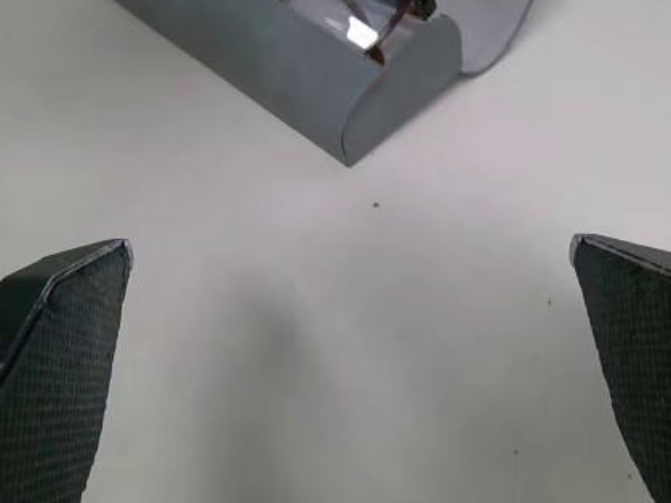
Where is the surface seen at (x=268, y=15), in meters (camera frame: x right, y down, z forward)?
(-0.021, -0.075, 0.196)

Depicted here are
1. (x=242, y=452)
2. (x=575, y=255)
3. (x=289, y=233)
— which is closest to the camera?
(x=575, y=255)

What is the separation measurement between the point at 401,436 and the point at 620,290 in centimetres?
6.4

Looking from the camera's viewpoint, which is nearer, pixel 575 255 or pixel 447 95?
pixel 575 255

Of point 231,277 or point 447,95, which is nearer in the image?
point 231,277

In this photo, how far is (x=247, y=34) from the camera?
0.204 meters

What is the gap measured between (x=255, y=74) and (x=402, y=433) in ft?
0.414

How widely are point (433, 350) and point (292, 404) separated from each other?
0.035 meters

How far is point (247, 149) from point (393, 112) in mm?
47

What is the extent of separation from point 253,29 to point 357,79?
0.047 meters

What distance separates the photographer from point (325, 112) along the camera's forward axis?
0.188 meters

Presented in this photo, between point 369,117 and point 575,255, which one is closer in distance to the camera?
point 575,255

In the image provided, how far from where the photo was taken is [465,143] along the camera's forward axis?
0.655 feet

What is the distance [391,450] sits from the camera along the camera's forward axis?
138 mm

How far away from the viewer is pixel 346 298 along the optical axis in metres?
0.162

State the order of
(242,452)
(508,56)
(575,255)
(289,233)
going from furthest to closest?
(508,56) → (289,233) → (242,452) → (575,255)

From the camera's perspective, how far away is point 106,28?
24.0 cm

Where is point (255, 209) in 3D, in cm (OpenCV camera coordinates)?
(-2.3, -1.2, 18.1)

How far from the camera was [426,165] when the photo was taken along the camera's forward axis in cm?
19.3

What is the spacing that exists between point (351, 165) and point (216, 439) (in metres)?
0.092

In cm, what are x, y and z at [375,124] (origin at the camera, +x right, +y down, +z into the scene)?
(1.2, -3.9, 19.1)

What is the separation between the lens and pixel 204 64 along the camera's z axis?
22.5cm

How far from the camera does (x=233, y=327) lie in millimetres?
154
